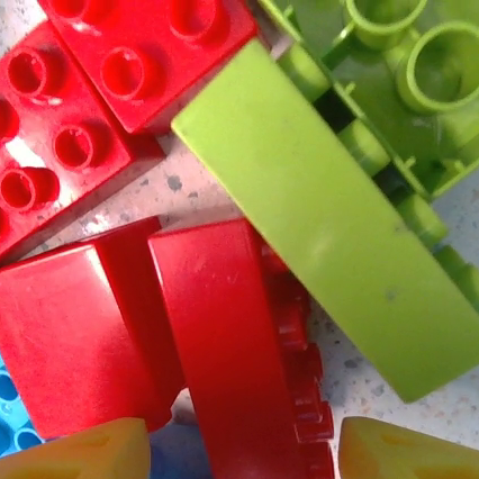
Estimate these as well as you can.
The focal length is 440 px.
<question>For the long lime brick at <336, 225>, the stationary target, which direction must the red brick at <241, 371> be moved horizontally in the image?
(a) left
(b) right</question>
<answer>b</answer>
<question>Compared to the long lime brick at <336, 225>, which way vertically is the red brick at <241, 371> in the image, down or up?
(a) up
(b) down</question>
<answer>b</answer>
